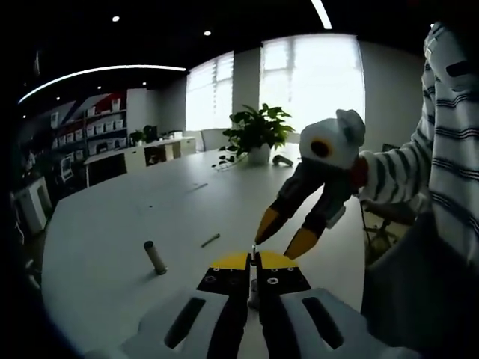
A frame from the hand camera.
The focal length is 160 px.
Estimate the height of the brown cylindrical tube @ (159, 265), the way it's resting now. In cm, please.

6.5 cm.

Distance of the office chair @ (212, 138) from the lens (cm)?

171.0 cm.

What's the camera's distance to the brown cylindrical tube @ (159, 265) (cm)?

21.3 cm.

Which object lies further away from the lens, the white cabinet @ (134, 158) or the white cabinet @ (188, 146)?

The white cabinet @ (188, 146).

